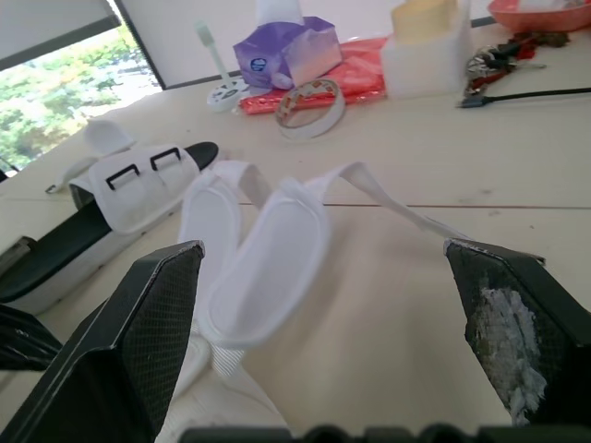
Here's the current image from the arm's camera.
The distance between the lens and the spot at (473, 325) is 87 mm.
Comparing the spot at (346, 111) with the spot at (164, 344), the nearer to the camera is the spot at (164, 344).
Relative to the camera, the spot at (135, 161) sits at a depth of 354 mm.
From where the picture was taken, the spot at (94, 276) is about 336 mm away.
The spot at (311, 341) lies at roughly 210 mm from the camera.
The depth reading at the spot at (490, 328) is 78 mm.
